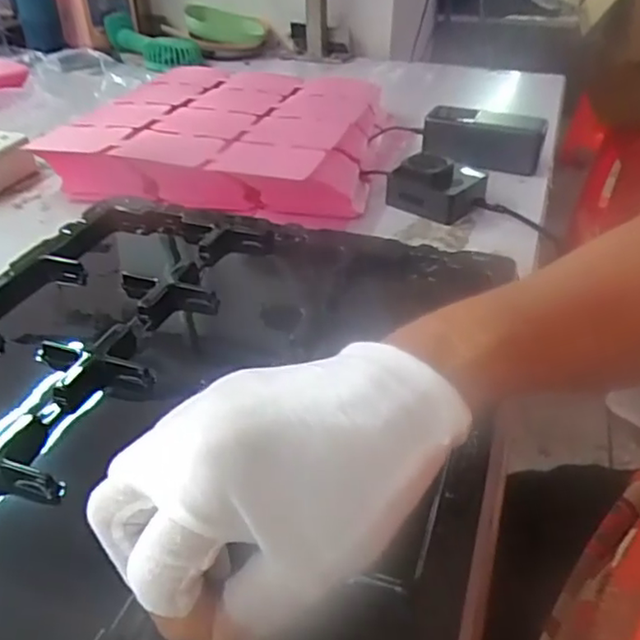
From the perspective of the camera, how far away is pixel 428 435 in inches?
8.25

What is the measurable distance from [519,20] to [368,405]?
1.46m

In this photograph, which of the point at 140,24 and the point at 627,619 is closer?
the point at 627,619

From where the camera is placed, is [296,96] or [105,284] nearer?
[105,284]

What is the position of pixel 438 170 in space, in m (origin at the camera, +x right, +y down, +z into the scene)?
(0.111, -0.141, 0.585)

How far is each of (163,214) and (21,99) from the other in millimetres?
445

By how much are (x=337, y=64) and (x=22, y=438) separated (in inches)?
37.01

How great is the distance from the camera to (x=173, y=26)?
1.23 m

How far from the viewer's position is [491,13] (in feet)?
4.54

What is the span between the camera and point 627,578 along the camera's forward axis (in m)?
0.28

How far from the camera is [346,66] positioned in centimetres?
107.0

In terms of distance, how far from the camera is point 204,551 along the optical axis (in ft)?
0.65

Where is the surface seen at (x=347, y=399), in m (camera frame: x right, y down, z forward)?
(0.009, 0.027, 0.211)

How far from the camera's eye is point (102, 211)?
493 millimetres

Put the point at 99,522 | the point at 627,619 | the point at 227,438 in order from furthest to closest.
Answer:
the point at 627,619, the point at 99,522, the point at 227,438

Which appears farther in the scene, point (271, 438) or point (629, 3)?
point (629, 3)

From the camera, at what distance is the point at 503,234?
586 millimetres

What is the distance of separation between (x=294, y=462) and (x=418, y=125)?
25.01 inches

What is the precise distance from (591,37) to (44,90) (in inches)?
50.90

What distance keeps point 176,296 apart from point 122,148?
0.26 m

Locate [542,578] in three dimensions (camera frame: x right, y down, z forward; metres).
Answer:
(0.189, 0.219, 0.526)

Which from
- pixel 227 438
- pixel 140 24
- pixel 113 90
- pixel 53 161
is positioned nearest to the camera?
pixel 227 438

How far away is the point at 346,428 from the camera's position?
0.667ft
